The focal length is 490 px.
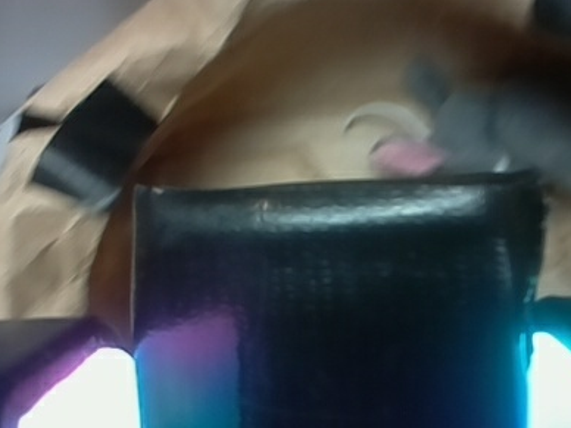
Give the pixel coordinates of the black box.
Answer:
[342,261]

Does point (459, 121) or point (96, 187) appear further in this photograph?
point (459, 121)

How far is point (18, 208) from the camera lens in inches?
5.14

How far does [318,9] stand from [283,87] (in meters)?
0.058

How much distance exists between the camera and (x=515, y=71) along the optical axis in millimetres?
185

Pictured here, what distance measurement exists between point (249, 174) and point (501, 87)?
11.6 cm

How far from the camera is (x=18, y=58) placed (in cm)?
21.7

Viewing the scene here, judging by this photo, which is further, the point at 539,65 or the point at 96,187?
the point at 539,65

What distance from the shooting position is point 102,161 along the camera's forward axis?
0.457 ft

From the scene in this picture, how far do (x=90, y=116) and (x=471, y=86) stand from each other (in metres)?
0.149

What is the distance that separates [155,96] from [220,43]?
0.084 feet

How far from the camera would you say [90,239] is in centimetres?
14.1

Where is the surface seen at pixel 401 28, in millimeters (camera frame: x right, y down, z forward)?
(48, -77, 194)

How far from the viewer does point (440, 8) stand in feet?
0.557

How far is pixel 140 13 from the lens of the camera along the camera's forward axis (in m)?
0.142

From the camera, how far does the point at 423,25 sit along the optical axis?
19.2 centimetres

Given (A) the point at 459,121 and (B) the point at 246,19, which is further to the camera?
(A) the point at 459,121

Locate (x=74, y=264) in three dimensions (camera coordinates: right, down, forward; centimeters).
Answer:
(-6.0, 1.4, 14.1)
